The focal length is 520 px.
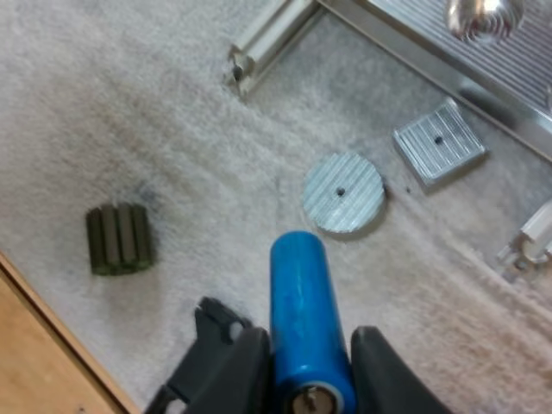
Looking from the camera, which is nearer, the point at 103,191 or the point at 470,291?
the point at 470,291

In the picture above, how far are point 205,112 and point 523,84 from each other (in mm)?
214

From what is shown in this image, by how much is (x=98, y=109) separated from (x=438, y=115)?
259 millimetres

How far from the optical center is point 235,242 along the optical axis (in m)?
0.355

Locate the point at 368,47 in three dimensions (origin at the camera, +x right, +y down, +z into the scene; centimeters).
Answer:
(5.9, -11.5, 36.2)

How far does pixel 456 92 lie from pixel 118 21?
27.9 centimetres

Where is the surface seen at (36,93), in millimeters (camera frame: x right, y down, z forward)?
(-203, -101, 437)

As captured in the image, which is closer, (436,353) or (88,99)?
(436,353)

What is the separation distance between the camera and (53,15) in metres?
0.453

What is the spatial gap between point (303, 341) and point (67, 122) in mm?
372

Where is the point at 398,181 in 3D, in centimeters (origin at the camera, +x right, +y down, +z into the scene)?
(7.3, -2.2, 33.3)

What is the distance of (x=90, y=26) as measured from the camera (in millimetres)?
439

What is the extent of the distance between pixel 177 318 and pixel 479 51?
24.6cm

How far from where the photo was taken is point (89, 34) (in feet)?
1.433

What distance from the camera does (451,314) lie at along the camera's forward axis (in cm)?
30.6

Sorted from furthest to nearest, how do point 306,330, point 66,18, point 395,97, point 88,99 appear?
1. point 66,18
2. point 88,99
3. point 395,97
4. point 306,330

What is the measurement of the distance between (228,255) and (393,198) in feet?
0.379

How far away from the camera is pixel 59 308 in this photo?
1.249 ft

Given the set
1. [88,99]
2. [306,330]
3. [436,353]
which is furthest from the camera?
[88,99]

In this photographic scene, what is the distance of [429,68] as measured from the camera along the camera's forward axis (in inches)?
12.18

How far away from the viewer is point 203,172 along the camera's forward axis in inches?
14.74

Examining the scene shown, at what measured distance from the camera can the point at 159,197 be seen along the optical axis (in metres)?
0.379
